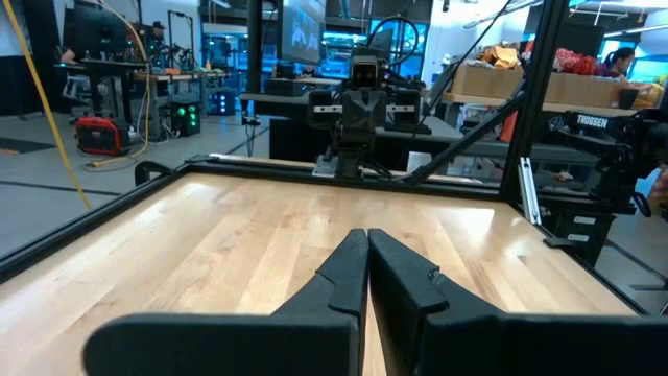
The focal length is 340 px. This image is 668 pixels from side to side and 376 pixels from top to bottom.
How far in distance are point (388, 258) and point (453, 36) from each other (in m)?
4.67

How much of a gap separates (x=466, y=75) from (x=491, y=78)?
6.45 inches

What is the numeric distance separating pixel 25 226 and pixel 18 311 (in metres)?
2.22

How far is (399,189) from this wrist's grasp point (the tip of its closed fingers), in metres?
0.62

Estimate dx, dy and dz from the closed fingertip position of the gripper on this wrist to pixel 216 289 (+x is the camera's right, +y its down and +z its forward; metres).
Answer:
(-0.142, 0.089, 0.260)

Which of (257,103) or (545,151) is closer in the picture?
(545,151)

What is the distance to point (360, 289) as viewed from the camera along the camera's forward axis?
67mm

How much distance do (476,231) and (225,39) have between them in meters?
4.75

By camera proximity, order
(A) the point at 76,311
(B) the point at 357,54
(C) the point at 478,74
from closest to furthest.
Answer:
(A) the point at 76,311 → (B) the point at 357,54 → (C) the point at 478,74

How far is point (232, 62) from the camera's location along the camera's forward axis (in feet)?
14.94

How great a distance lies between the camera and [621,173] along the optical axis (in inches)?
30.02

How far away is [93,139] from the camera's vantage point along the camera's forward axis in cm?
335.5

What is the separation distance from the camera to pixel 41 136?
3442mm

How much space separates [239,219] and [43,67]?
16.085 feet

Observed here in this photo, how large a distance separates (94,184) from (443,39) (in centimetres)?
396.2

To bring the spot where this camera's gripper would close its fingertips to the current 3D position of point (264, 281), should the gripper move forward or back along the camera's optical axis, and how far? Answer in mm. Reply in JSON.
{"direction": "forward", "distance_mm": 280}

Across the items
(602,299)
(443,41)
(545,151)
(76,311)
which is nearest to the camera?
(76,311)

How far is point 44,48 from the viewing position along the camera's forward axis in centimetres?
381.4

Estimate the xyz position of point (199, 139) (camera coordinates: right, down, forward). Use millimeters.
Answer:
(-1569, -591, 3869)

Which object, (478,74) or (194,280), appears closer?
(194,280)

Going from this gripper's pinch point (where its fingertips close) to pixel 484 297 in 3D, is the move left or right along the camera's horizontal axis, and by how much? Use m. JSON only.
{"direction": "right", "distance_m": 0.165}

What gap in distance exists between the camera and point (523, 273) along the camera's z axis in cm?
45.0

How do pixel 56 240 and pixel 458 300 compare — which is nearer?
pixel 458 300

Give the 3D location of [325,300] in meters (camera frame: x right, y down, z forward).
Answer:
(-0.002, 0.020, 0.063)

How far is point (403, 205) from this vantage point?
638mm

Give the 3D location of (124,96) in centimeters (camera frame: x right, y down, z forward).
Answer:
(-230.3, -102.5, 364.1)

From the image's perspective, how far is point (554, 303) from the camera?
0.40 meters
